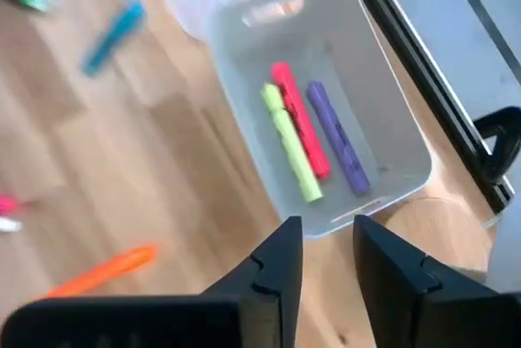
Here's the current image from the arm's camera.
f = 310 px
**Question:** How far is the yellow-green marker at <270, 92> displaced vertically from the end effector's aim, in the end effector frame in centimetres? Count down as positive.
**Answer:** -2.4

**Question:** my fingertips and the purple Sharpie highlighter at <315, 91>: how far apart in centimetres?
**Answer:** 23.2

**Question:** Shift needed to aim at the orange marker at <131, 260>, excluding any forward motion in centimetres? Count right and down as positive.
**Answer:** [-15.2, +10.3]

